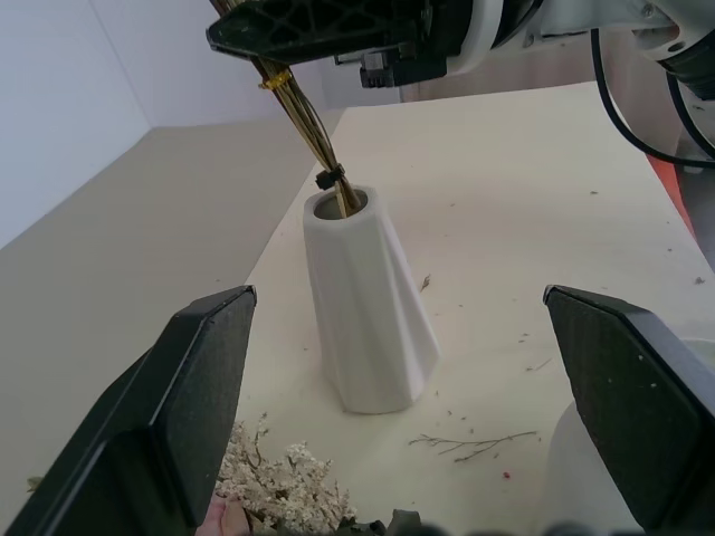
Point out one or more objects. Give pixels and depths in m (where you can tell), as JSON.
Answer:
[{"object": "tall white vase", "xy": [369, 300], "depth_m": 0.244}, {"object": "cream table", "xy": [514, 189]}]

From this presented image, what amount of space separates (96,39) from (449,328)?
80.2 centimetres

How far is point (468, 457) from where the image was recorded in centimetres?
26.2

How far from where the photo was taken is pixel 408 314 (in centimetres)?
26.5

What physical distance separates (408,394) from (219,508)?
5.47 inches

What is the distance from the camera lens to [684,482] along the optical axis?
62 mm

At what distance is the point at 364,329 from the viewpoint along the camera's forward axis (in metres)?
0.25

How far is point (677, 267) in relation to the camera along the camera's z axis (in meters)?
0.34

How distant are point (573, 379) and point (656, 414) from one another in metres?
0.03

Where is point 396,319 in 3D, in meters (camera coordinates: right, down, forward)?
(0.023, 0.029, 0.256)

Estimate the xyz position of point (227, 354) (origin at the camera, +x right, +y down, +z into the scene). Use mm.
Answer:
(-24, 16, 83)

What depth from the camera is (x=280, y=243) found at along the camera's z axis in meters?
0.48

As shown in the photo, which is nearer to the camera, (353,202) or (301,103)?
(301,103)

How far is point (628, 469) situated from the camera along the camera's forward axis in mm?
74

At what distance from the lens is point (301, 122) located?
18.4 centimetres

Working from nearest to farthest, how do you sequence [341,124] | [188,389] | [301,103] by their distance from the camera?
[188,389] → [301,103] → [341,124]

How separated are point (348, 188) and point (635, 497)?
0.593ft

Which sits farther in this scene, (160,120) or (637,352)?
(160,120)
